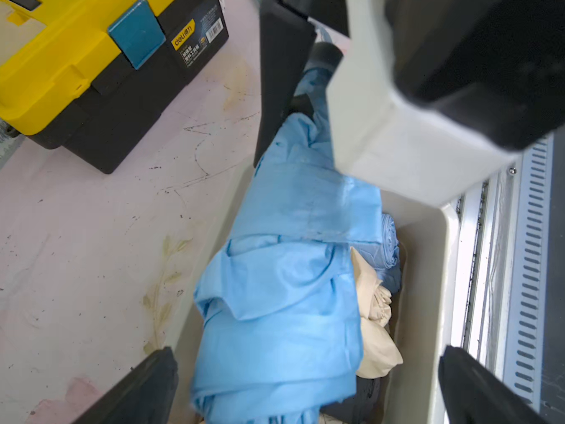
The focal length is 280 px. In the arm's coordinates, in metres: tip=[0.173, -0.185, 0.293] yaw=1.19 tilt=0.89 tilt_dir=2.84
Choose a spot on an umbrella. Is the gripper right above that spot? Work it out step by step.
Umbrella: pixel (286, 309)
Where the gripper would land: (308, 365)
Offset right in the picture ≈ -0.005 m
Offset up in the picture ≈ 0.015 m
Picture right, in the arm's axes = (cos(yaw), sin(yaw)) = (cos(1.19), sin(1.19)) = (0.372, 0.928)
Picture up, in the arm's axes = (-sin(yaw), cos(yaw)) = (-0.928, 0.372)
Move = offset right × picture right + offset up × picture up = -0.005 × (0.372, 0.928) + 0.015 × (-0.928, 0.372) = (-0.016, 0.001) m
New position = tip + move = (0.173, -0.185) + (-0.016, 0.001) = (0.157, -0.184) m
Distance to move = √((-0.016)² + 0.001²) = 0.016 m
Lined up (within 0.02 m)? 0.016 < 0.02, so yes
